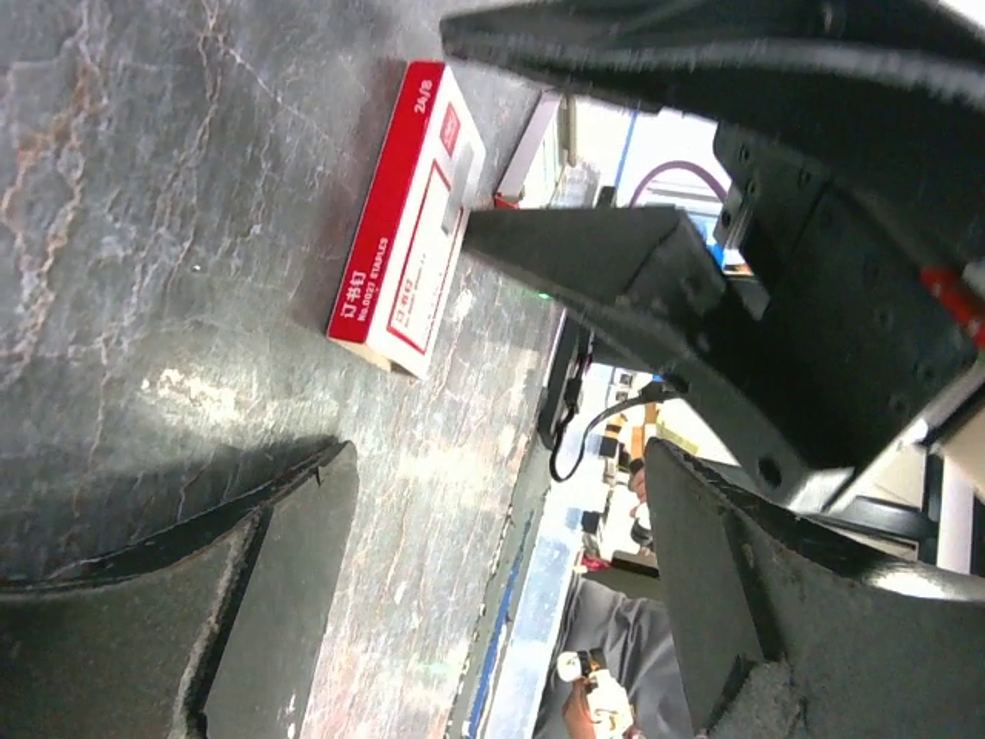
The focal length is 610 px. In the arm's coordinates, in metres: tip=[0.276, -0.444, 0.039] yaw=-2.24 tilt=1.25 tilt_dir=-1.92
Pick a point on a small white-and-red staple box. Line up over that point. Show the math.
Small white-and-red staple box: pixel (391, 299)
Where the gripper would land: (365, 421)
Error right in the image ~ 0.000 m
Error up in the image ~ 0.037 m
Image right, in the arm's axes = (cos(yaw), sin(yaw)) = (cos(-2.24), sin(-2.24)) = (-0.620, -0.784)
Image up, in the arm's axes = (-sin(yaw), cos(yaw)) = (0.784, -0.620)
Move = error right * image right + error up * image up = 0.000 * (-0.620, -0.784) + 0.037 * (0.784, -0.620) = (0.029, -0.023) m
Goal = tip + move = (0.276, -0.444) + (0.029, -0.023) = (0.305, -0.467) m
Length of the move = sqrt(0.029**2 + (-0.023)**2) = 0.037 m
Already lined up (within 0.02 m)? 0.037 >= 0.02, so no
